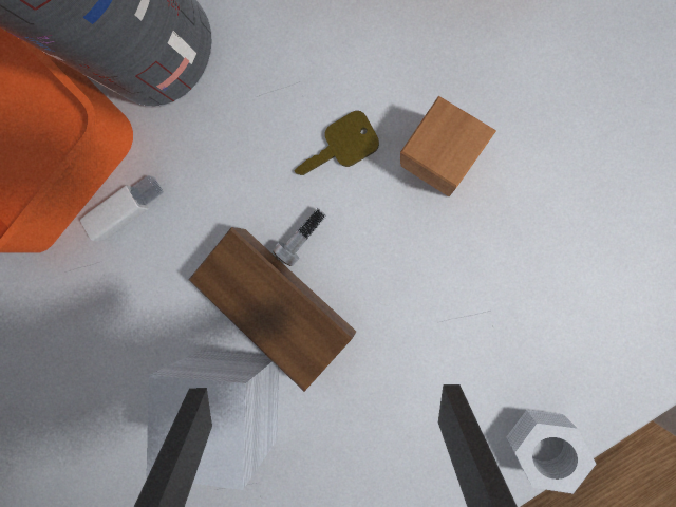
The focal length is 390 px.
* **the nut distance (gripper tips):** 0.160 m
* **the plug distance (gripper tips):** 0.194 m
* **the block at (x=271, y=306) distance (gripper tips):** 0.105 m
